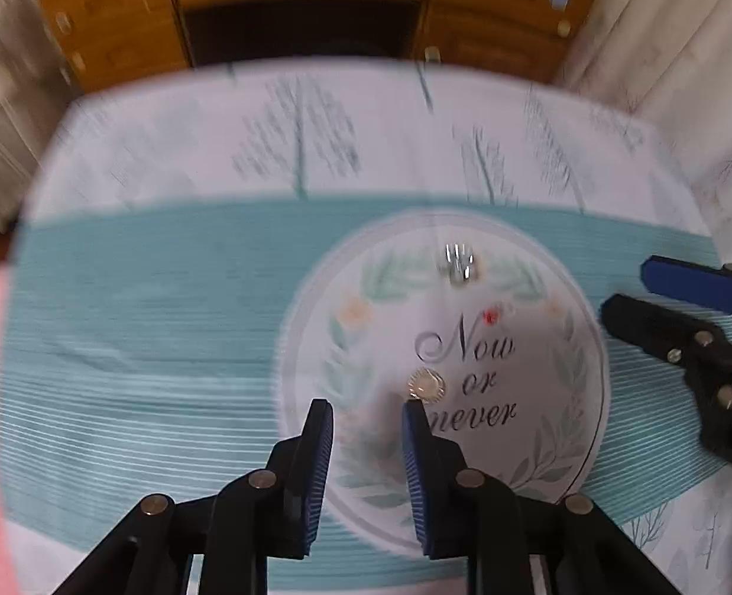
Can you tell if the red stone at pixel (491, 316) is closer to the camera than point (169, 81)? Yep
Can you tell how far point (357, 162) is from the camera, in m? 0.239 m
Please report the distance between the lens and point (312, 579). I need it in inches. 6.0 in
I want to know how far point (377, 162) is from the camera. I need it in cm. 24.1 cm
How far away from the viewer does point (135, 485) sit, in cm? 15.7 cm
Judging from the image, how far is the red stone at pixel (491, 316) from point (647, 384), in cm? 14.2 cm
